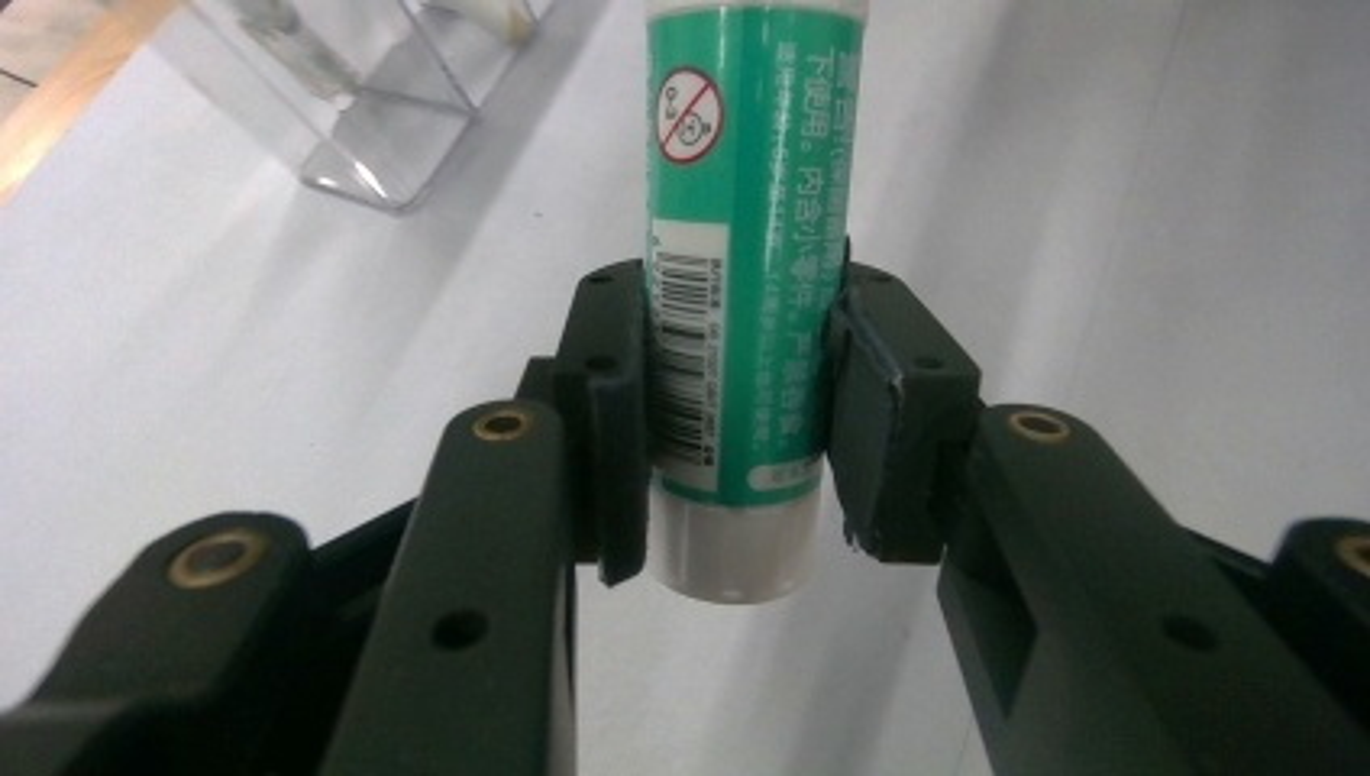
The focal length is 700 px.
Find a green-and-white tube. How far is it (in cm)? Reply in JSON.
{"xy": [754, 59], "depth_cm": 7.2}
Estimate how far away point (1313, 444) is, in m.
0.140
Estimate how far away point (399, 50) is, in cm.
20.2
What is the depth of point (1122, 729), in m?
0.044
